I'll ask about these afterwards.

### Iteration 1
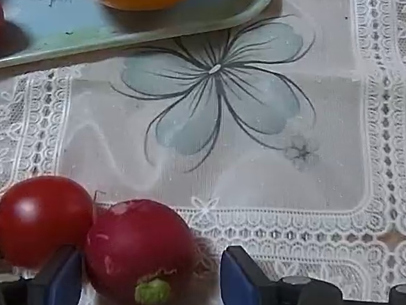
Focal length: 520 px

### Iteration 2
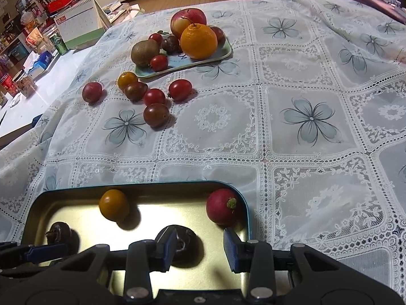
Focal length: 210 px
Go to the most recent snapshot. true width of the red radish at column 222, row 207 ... 36 millimetres
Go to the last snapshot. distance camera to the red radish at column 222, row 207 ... 204 millimetres
